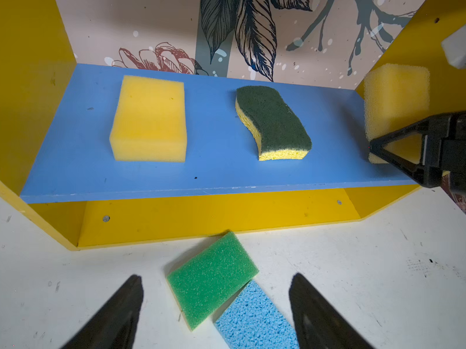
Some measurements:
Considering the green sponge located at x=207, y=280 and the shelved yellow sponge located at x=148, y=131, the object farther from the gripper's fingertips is the green sponge.
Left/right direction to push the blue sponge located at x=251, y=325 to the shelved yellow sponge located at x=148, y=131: left.
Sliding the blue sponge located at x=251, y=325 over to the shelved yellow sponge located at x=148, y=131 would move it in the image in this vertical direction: up.
